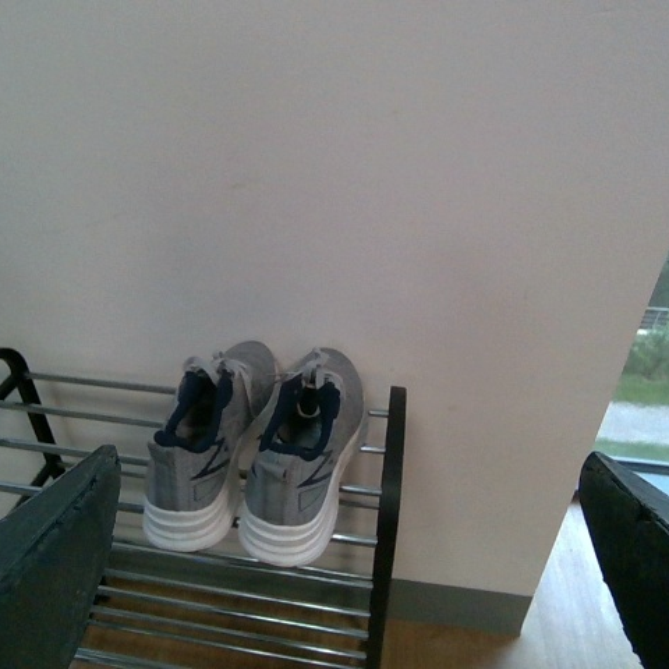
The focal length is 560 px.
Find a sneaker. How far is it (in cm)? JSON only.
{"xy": [191, 494], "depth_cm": 46.1}
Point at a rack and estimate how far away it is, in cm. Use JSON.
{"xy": [213, 606], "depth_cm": 96.2}
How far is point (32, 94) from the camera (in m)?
0.526
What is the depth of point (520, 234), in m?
0.525
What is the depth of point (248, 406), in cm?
54.1
